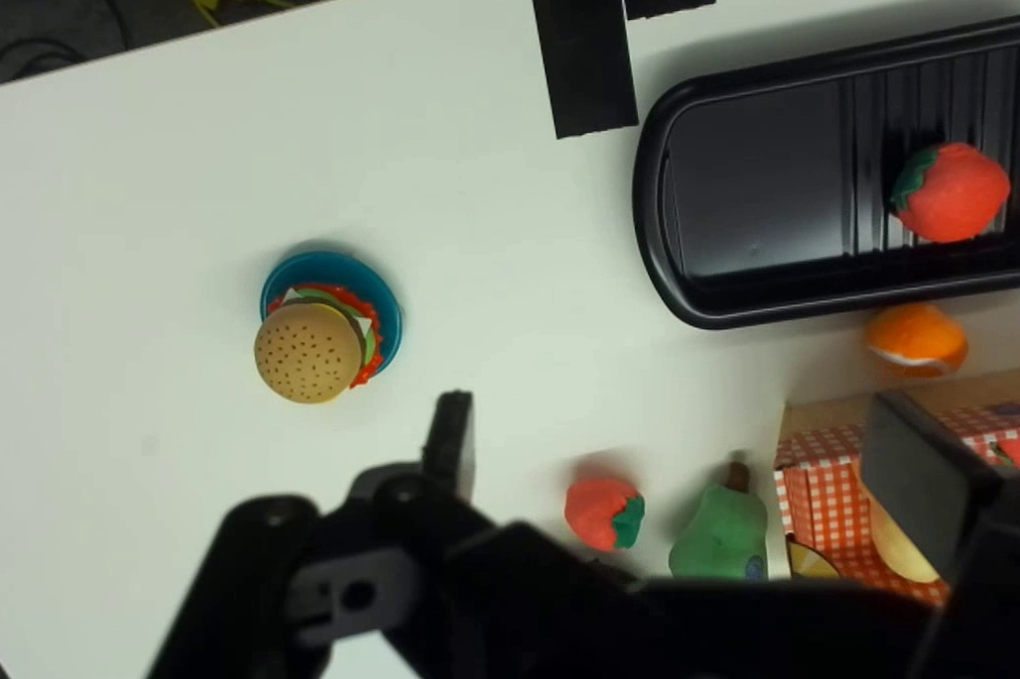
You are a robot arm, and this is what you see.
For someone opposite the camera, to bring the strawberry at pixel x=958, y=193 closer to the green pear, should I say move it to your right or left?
right

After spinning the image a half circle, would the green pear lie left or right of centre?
left

